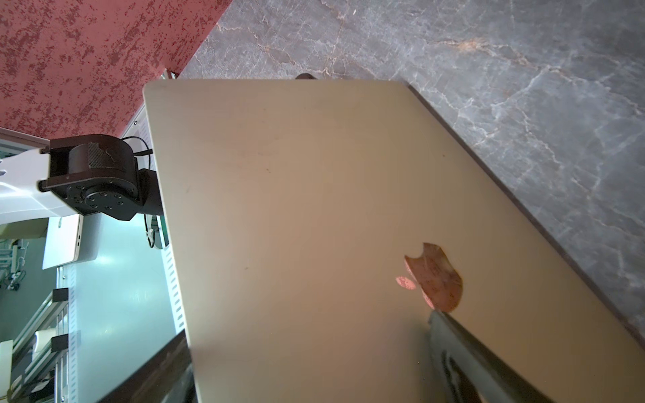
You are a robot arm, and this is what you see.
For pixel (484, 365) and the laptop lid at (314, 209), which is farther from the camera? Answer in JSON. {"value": "laptop lid at (314, 209)"}
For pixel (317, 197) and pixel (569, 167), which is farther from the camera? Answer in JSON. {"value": "pixel (569, 167)"}
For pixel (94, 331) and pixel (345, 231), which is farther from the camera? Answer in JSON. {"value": "pixel (94, 331)"}
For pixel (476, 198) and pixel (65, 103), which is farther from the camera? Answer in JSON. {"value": "pixel (65, 103)"}
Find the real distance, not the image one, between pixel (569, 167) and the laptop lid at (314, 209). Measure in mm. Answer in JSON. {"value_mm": 193}
